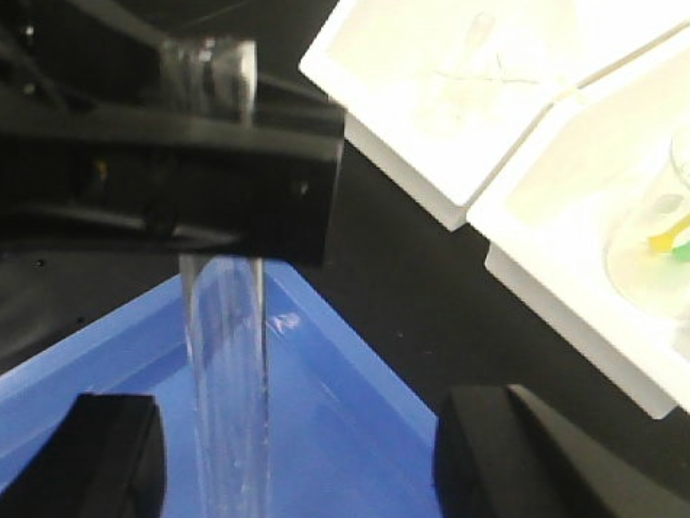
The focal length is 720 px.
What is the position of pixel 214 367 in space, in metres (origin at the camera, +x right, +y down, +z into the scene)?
(-0.032, 0.027, 0.176)

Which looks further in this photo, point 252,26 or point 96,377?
point 252,26

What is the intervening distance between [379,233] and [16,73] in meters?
0.361

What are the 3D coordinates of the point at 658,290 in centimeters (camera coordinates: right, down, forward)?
(19.0, 1.9, 45.7)

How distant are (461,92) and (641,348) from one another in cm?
23.6

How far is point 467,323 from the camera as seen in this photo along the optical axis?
1.474 ft

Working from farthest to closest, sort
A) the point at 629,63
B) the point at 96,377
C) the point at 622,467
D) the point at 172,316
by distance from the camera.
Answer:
the point at 629,63, the point at 172,316, the point at 96,377, the point at 622,467

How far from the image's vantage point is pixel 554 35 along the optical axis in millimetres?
581

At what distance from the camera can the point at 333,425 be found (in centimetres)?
39.0

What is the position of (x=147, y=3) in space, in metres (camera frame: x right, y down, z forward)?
(-0.168, -0.218, 0.609)

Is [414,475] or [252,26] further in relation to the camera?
[252,26]

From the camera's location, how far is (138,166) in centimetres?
11.5

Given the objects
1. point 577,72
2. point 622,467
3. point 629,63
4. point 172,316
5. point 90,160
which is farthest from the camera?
point 577,72

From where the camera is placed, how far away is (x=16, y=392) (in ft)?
1.133

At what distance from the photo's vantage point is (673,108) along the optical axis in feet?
1.563

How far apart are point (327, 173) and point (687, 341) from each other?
36.0 centimetres

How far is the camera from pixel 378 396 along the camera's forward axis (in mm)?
376

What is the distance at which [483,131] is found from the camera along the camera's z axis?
511 millimetres

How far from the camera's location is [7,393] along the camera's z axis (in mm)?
344

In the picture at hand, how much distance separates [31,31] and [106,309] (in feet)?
0.909

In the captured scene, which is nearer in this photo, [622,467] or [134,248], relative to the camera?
[622,467]

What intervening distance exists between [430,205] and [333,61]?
114 mm
